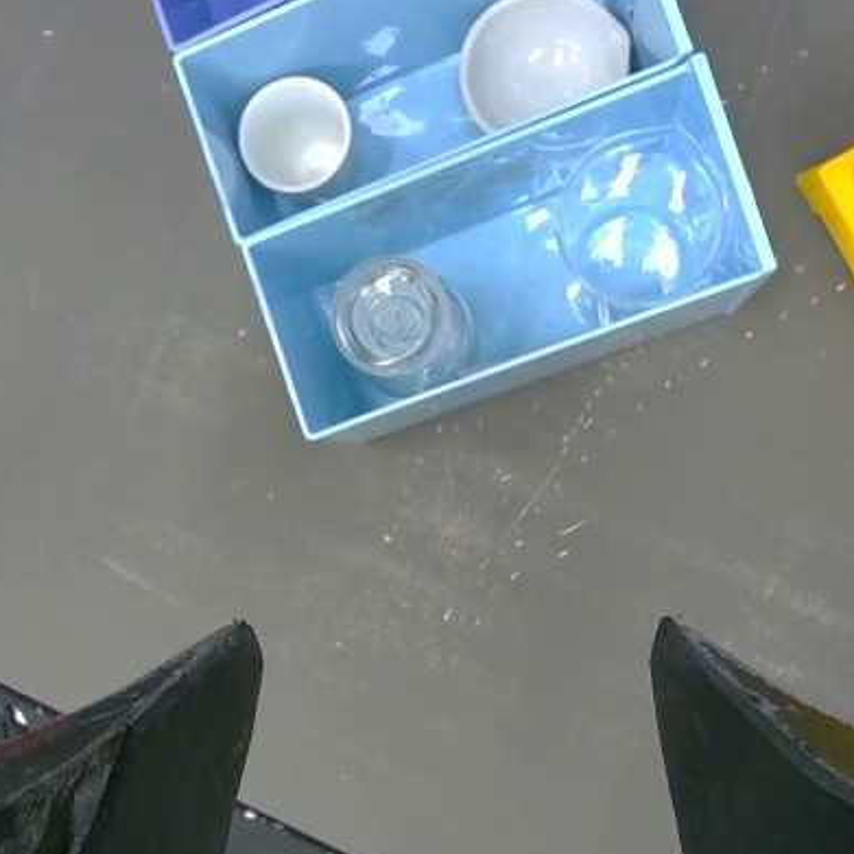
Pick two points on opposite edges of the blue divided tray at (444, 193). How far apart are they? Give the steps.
Actual size ≈ 17.0 cm
Edges: (230, 229), (706, 62)
Apparent size = √((706 − 230)² + (229 − 62)²) = 504 px
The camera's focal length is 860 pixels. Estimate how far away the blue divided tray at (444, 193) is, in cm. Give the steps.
Distance = focal length × actual size / apparent size = 860 × 17.0 / 504 = 29.0 cm
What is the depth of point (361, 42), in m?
0.340
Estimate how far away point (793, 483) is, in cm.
34.6
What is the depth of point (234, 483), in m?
0.377
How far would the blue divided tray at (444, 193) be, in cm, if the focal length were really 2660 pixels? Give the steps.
Distance = focal length × actual size / apparent size = 2660 × 17.0 / 504 = 89.7 cm
